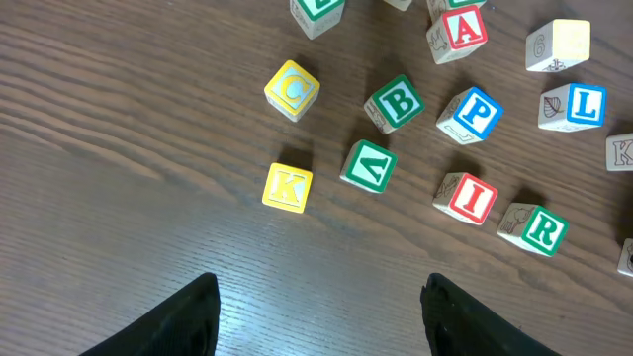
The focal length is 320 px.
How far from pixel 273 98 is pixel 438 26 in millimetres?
138

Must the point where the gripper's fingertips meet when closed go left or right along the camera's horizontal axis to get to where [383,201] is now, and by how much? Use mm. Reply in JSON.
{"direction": "right", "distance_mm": 53}

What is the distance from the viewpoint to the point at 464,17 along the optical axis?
23.6 cm

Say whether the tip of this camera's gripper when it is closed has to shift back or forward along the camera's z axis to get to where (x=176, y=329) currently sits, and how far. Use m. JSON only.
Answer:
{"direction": "back", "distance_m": 0.027}

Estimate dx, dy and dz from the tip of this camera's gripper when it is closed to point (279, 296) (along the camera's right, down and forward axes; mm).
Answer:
(-30, 60, 159)

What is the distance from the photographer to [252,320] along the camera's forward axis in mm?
253

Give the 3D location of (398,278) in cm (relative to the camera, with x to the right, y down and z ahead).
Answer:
(6.4, 8.1, 26.1)

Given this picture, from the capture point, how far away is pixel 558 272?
27.0 centimetres

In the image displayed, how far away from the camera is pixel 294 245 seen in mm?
256

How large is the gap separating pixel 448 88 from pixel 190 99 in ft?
0.686

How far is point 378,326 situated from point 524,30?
0.911 ft

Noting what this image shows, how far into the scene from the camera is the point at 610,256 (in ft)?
0.898

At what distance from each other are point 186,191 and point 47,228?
0.108 m

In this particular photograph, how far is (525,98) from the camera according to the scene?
0.270 m

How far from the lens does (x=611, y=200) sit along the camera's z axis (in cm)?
27.4

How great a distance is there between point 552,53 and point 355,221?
0.197m

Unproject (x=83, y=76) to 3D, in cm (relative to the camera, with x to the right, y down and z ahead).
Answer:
(-18.2, -7.9, 24.6)

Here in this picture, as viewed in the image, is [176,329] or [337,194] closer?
[176,329]

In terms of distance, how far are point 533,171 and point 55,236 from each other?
387mm

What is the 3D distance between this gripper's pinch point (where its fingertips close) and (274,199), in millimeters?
135

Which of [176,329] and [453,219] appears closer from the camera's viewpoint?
[176,329]

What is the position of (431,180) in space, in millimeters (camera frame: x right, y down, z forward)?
(92, 2, 264)

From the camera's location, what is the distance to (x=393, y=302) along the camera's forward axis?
260 millimetres

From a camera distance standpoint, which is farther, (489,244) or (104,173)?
(489,244)

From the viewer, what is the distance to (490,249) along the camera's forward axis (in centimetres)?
26.7
